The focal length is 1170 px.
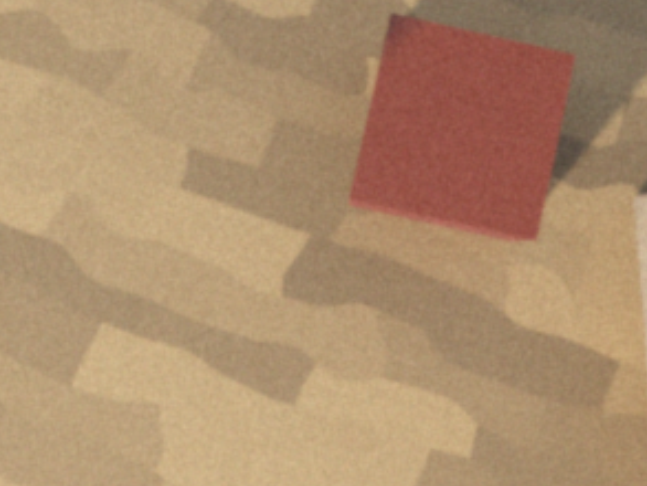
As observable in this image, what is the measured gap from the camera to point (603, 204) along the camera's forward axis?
23.3cm

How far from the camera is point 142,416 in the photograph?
235 mm

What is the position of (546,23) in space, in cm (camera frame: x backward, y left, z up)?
(-23.4, -4.6, 4.5)

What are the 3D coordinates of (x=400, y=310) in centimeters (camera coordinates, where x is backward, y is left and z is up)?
(-23.4, -1.6, -1.3)

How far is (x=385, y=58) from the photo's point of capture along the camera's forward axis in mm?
201

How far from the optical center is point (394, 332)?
9.22 inches

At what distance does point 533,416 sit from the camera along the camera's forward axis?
0.766 feet

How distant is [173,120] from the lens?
9.27 inches

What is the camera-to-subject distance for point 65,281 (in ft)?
0.774

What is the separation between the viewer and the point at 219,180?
0.772 ft

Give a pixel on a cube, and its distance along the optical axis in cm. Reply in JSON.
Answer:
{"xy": [462, 129], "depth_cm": 20.1}
